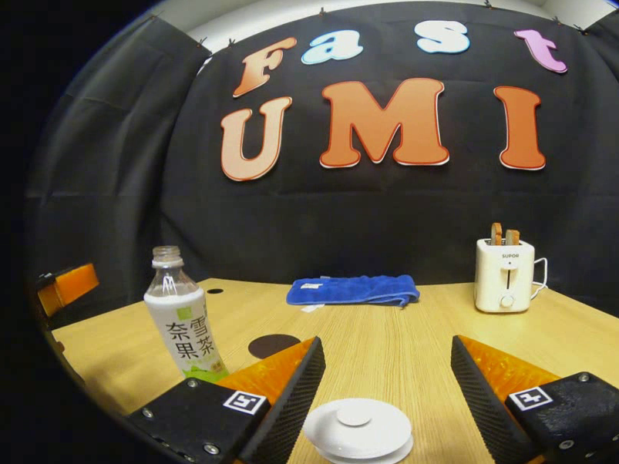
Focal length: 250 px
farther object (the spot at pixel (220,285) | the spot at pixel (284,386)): The spot at pixel (220,285).
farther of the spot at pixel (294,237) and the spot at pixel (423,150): The spot at pixel (294,237).
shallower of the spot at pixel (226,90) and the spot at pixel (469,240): The spot at pixel (469,240).
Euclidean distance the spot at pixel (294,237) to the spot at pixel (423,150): 495 millimeters.
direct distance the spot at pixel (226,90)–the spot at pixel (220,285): 898 millimeters.
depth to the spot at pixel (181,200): 928 millimeters.
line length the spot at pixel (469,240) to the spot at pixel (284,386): 691 millimeters.
